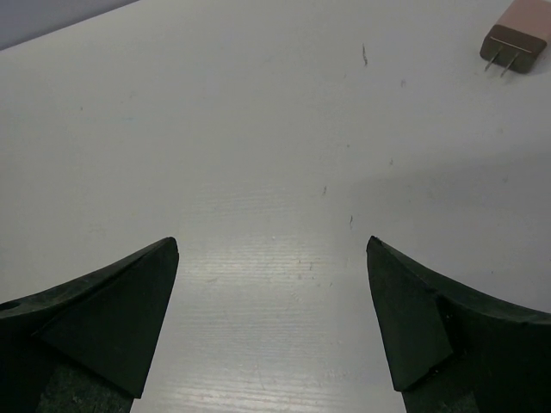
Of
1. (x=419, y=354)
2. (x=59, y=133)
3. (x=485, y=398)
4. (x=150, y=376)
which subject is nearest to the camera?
(x=485, y=398)

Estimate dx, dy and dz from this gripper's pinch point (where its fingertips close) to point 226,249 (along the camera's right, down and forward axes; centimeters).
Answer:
(-4.8, 2.5, 17.6)

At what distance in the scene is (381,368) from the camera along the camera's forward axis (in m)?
0.26

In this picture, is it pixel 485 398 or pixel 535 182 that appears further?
pixel 535 182

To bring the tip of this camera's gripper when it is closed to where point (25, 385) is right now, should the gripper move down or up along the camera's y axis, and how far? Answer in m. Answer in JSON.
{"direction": "down", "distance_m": 0.017}

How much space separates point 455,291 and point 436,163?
0.22 meters

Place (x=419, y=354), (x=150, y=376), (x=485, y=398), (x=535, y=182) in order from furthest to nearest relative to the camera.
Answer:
1. (x=150, y=376)
2. (x=535, y=182)
3. (x=419, y=354)
4. (x=485, y=398)

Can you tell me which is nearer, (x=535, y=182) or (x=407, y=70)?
(x=535, y=182)

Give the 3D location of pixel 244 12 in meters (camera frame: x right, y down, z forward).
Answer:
(-0.044, -0.220, 0.384)

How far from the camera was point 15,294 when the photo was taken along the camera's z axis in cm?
40.6

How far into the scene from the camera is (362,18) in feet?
1.09

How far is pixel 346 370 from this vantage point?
10.48 inches

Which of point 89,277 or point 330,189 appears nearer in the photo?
point 89,277

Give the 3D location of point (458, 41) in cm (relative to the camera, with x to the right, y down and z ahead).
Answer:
(15.5, -14.4, 29.5)

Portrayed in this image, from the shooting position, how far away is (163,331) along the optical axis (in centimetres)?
32.8

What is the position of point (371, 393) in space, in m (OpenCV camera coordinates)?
(0.068, 0.145, 0.257)

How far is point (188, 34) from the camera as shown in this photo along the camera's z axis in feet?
1.33

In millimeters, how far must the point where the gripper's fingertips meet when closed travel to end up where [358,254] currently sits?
153

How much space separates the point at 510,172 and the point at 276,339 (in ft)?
0.76

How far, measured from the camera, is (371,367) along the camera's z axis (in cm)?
26.1

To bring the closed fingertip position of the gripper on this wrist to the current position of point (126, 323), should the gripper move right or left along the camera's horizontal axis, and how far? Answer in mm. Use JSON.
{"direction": "left", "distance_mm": 42}

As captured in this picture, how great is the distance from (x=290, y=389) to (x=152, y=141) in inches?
11.61

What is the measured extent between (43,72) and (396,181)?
1.702 ft

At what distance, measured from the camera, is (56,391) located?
0.241 feet

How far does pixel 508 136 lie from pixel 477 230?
0.08 meters

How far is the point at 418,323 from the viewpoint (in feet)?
0.30

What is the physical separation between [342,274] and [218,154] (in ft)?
0.58
